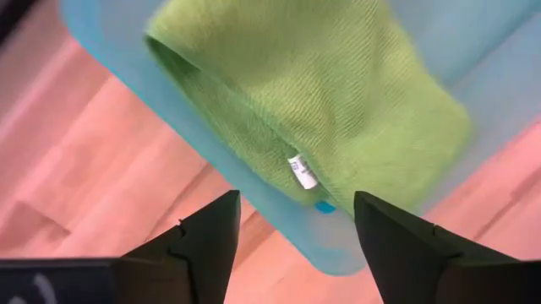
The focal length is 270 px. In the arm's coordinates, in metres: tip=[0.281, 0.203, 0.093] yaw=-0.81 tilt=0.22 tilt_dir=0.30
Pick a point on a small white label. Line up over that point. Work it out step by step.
Small white label: at (302, 171)
Spot straight below the gripper: (283, 178)
Error right in the image: about 0.010 m
Error up in the image: about 0.004 m
Image right, in the arm's axes = (cos(yaw), sin(yaw)) = (cos(-0.81), sin(-0.81)) = (0.689, -0.724)
Image up, in the arm's axes = (-sin(yaw), cos(yaw)) = (0.724, 0.689)
Move = error right * image right + error up * image up = 0.010 * (0.689, -0.724) + 0.004 * (0.724, 0.689) = (0.010, -0.004) m
Goal = tip + move = (0.281, 0.203) + (0.010, -0.004) = (0.291, 0.199) m
Length of the move = sqrt(0.010^2 + (-0.004)^2) = 0.011 m
Lined up before moving (within 0.02 m)? 0.011 < 0.02, so yes
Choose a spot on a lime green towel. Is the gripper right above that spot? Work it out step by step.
Lime green towel: at (338, 111)
Spot straight below the gripper: (283, 178)
Error right in the image: about 0.030 m
Error up in the image: about 0.037 m
Image right, in the arm's axes = (cos(yaw), sin(yaw)) = (cos(-0.81), sin(-0.81)) = (0.689, -0.724)
Image up, in the arm's axes = (-sin(yaw), cos(yaw)) = (0.724, 0.689)
Move = error right * image right + error up * image up = 0.030 * (0.689, -0.724) + 0.037 * (0.724, 0.689) = (0.047, 0.004) m
Goal = tip + move = (0.281, 0.203) + (0.047, 0.004) = (0.328, 0.207) m
Length of the move = sqrt(0.047^2 + 0.004^2) = 0.047 m
Lined up (within 0.02 m)? 0.047 >= 0.02, so no
